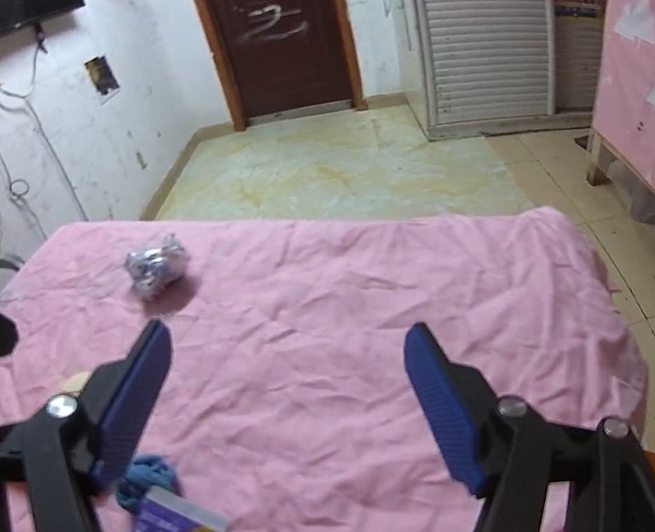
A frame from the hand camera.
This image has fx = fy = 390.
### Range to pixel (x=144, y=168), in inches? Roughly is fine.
About 72 in

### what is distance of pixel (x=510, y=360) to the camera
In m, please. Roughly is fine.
About 0.21 m

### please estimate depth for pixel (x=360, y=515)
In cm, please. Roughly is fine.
About 16 cm

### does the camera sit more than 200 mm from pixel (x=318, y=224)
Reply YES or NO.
YES

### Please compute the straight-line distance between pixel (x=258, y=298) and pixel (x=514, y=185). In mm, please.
About 1605 mm

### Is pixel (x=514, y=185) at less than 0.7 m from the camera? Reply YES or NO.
NO

